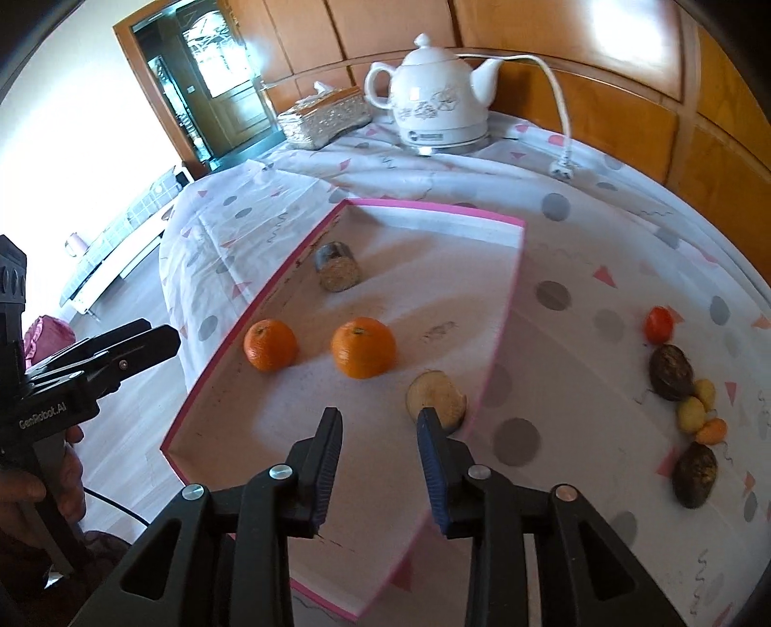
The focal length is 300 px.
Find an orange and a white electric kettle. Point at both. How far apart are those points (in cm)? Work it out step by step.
Orange: pixel (362, 345), depth ≈ 17.8 cm
White electric kettle: pixel (440, 101), depth ≈ 30.3 cm
Difference in the image plane ≈ 33.8 cm
Depth difference = 30.3 − 17.8 = 12.5 cm
Distance = √(difference in the image plane² + depth difference²) = √(33.8² + 12.5²) = 36.0 cm
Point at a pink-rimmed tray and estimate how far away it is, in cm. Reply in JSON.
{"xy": [440, 268], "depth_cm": 24.1}
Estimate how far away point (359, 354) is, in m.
0.18
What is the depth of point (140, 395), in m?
1.00
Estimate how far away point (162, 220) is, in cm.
157.4
